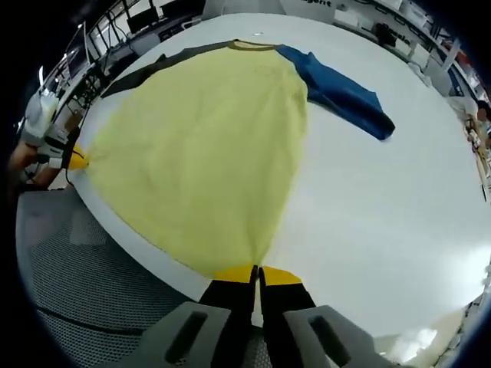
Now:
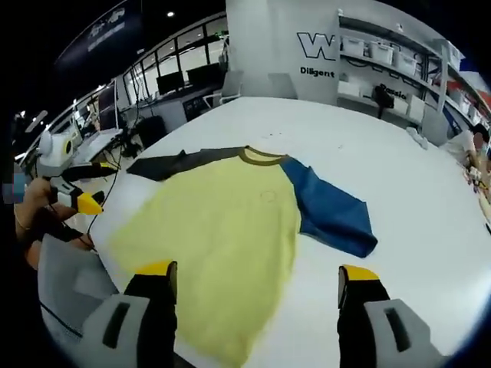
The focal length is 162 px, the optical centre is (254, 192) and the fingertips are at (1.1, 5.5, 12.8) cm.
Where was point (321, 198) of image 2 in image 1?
[328, 75]
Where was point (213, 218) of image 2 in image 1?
[200, 94]
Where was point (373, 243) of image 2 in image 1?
[390, 128]
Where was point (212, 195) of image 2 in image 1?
[198, 76]
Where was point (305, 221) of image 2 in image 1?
[313, 91]
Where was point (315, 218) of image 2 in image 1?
[325, 88]
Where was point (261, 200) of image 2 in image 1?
[257, 74]
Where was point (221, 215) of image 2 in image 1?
[209, 90]
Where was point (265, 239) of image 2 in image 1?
[266, 104]
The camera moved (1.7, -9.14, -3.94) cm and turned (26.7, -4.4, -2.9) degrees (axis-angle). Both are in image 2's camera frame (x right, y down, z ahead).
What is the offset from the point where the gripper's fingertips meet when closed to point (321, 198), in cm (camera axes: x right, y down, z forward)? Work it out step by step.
Match in image 1: (328, 75)
Lens distortion: too large to triangulate
Depth by eye: about 28.9 cm
Right of the camera: about 12.7 cm
Down from the camera: about 1.3 cm
From the fingertips = (right, down, depth) - fingertips = (12.7, 1.3, 28.9) - (1.1, 5.5, 12.8) = (11.6, -4.2, 16.1) cm
Would closing now pinch that exact spot? no
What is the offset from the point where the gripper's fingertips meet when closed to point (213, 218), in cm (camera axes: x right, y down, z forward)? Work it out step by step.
Match in image 1: (200, 94)
Lens distortion: too large to triangulate
Depth by eye: about 28.7 cm
Right of the camera: about -7.5 cm
Down from the camera: about 4.8 cm
From the fingertips = (right, down, depth) - fingertips = (-7.5, 4.8, 28.7) - (1.1, 5.5, 12.8) = (-8.6, -0.7, 15.9) cm
Would closing now pinch that exact spot? no
